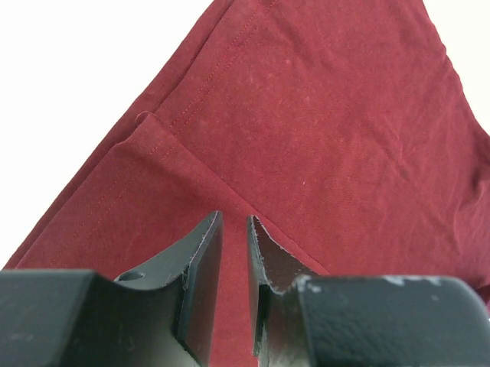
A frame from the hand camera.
Which way to the maroon cloth at (x=315, y=116) from the tool tip, left or right? right
Looking at this photo, what's the depth of the maroon cloth at (x=315, y=116)? 0.231 meters
